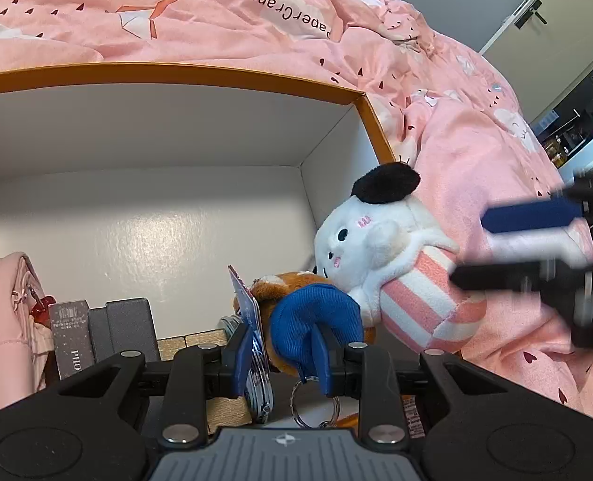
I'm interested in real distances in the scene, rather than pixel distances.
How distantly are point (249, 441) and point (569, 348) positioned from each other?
1.204ft

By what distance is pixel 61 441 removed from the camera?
0.05m

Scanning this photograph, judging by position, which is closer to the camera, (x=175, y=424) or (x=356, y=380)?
(x=175, y=424)

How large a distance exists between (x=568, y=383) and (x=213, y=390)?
321mm

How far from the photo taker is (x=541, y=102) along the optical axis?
1.93m

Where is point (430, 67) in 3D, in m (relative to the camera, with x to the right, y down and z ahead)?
(0.361, -0.465, 0.812)

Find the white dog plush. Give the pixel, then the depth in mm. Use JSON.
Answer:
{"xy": [381, 244], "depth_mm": 178}

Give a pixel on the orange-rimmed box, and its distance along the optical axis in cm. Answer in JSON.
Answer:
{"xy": [152, 75], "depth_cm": 18.6}

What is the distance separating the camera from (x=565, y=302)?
0.10 meters

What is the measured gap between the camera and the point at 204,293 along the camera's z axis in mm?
254

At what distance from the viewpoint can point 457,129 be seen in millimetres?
464

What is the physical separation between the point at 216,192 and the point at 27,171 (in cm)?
16.5

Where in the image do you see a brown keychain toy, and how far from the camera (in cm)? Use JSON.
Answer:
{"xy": [283, 284], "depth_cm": 16.8}

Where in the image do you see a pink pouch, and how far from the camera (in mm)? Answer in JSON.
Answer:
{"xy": [8, 311], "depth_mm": 122}

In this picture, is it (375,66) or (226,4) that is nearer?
(226,4)

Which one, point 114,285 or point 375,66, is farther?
point 375,66

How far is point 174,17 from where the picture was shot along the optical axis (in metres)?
0.40

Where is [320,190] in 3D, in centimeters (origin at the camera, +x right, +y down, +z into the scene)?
(2.3, -4.7, 32.3)

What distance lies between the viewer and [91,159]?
23.7 centimetres

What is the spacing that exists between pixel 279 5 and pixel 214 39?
0.20 metres

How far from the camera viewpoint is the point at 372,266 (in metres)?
0.18
